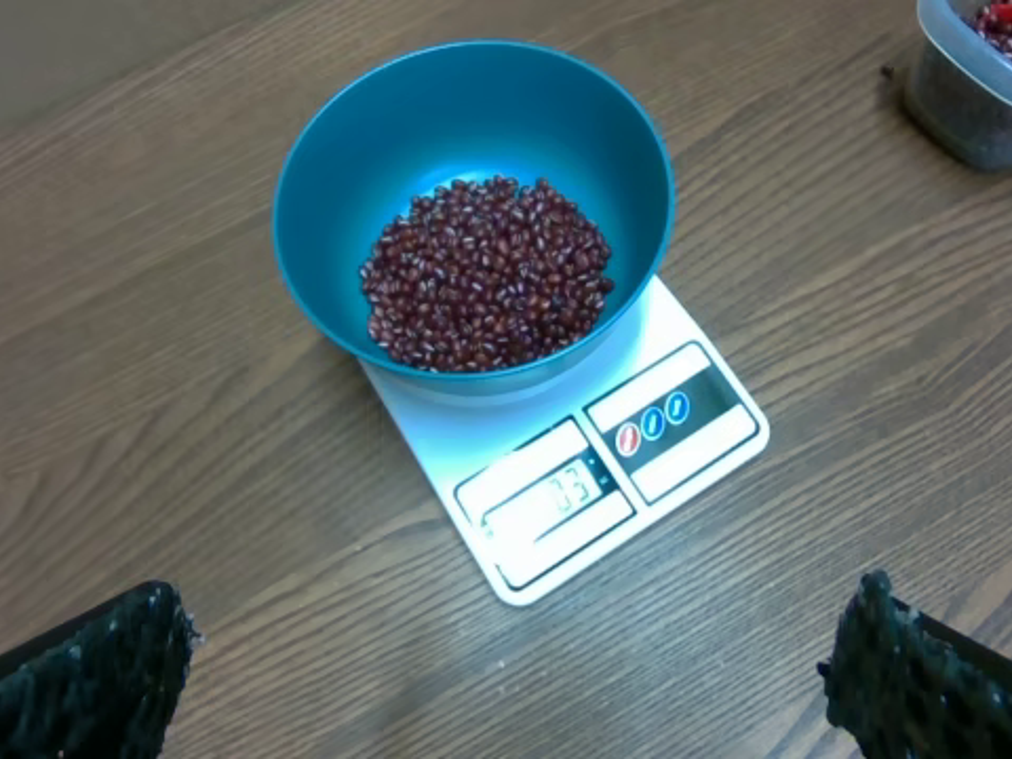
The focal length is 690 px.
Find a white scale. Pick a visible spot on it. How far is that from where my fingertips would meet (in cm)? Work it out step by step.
Where the fingertips would meet: at (514, 623), depth: about 9.5 cm
White scale: at (563, 462), depth: about 32.5 cm
Ahead = object depth - fingertip depth = 32.5 - 9.5 = 23.0 cm
Right of the fingertips: about 2.1 cm
Down from the fingertips: about 0.5 cm
Distance = sqrt(ahead^2 + right^2 + down^2) = sqrt(23.0^2 + 2.1^2 + 0.5^2) = 23.1 cm
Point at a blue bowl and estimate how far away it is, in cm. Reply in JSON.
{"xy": [479, 108], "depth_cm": 34.0}
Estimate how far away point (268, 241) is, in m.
0.408
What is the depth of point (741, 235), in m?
0.387
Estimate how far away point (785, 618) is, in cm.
31.1
